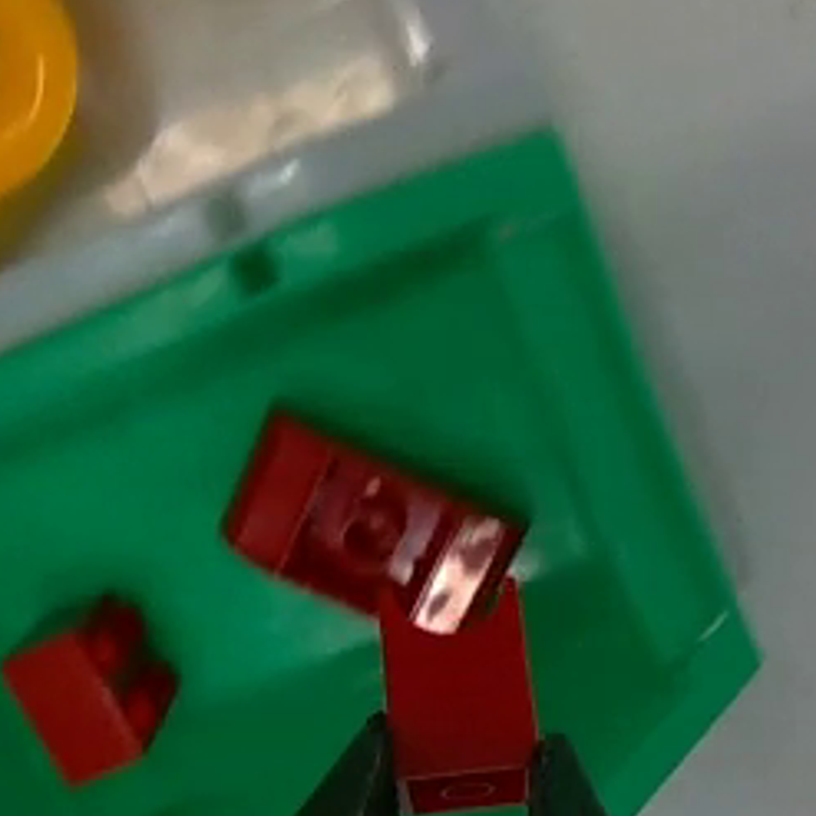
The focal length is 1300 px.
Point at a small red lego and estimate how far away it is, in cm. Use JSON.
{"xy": [97, 692], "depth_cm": 27.5}
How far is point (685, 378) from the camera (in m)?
0.29
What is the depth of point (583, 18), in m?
0.27
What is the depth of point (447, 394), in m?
0.29
